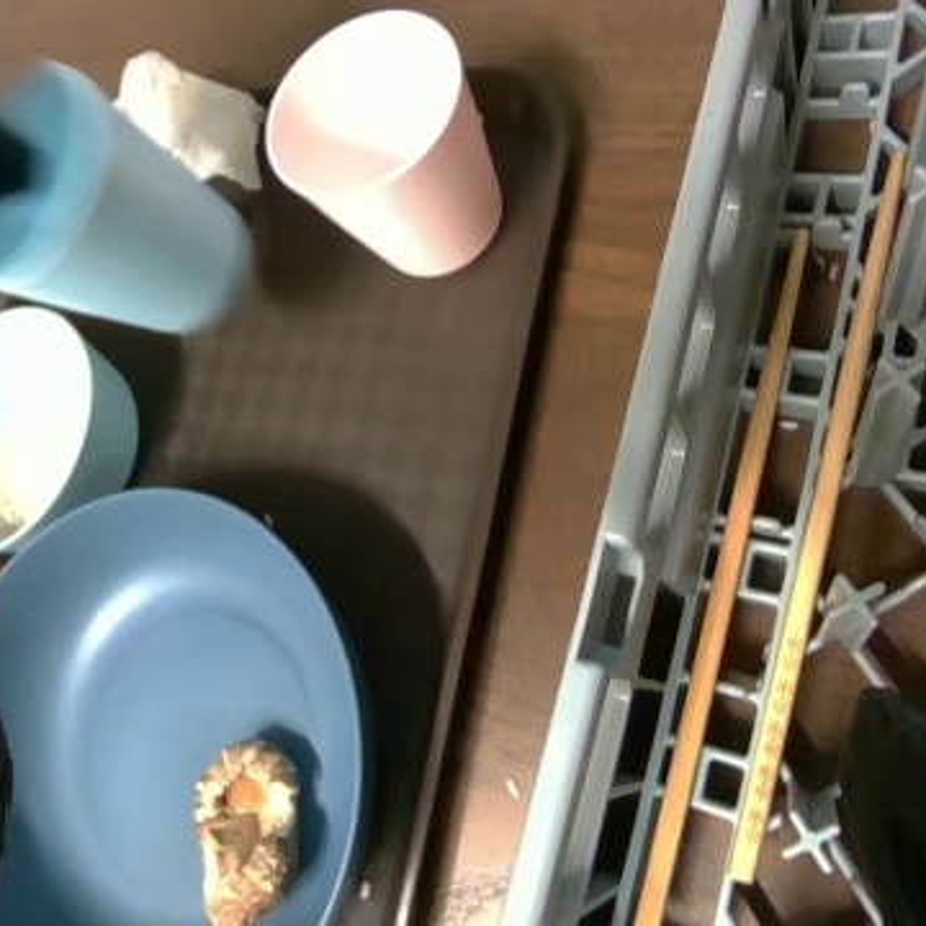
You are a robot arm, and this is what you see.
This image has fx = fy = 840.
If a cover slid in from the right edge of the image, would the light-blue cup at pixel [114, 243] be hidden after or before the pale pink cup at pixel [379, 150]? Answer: after
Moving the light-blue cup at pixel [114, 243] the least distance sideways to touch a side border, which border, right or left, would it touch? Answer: left
